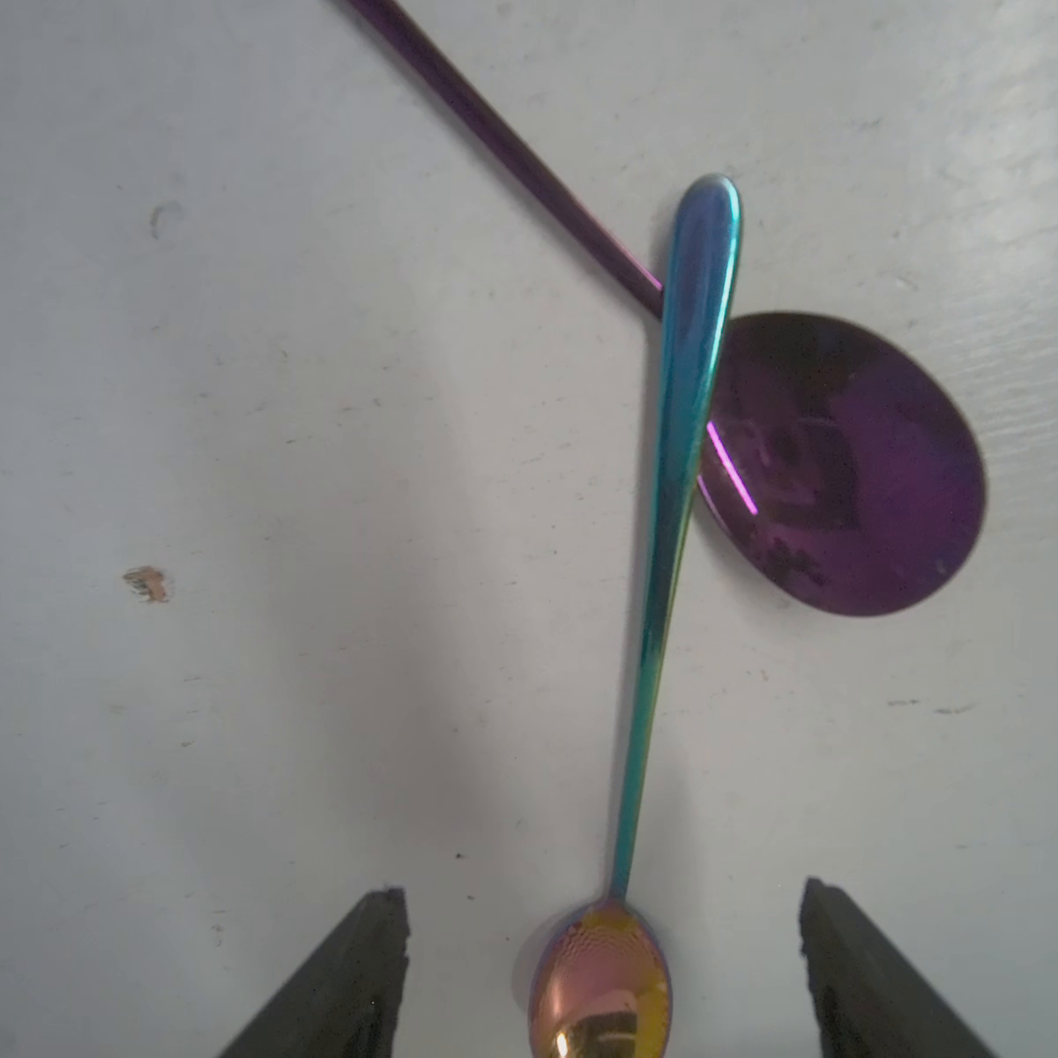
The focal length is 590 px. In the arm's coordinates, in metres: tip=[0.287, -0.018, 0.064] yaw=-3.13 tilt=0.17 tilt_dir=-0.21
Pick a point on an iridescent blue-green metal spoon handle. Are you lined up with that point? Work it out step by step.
Iridescent blue-green metal spoon handle: pixel (707, 218)
Going straight down, the gripper lands at: (609, 703)
Offset right in the image ~ 0.014 m
Offset up in the image ~ 0.094 m
Image right, in the arm's axes = (cos(yaw), sin(yaw)) = (cos(-3.13), sin(-3.13)) = (-1.000, -0.012)
Image up, in the arm's axes = (-sin(yaw), cos(yaw)) = (0.012, -1.000)
Move = offset right * image right + offset up * image up = 0.014 * (-1.000, -0.012) + 0.094 * (0.012, -1.000) = (-0.013, -0.094) m
Target = tip + move = (0.287, -0.018) + (-0.013, -0.094) = (0.274, -0.112) m
Length of the move = sqrt((-0.013)**2 + (-0.094)**2) = 0.095 m
Lined up (within 0.02 m)? 0.095 >= 0.02, so no
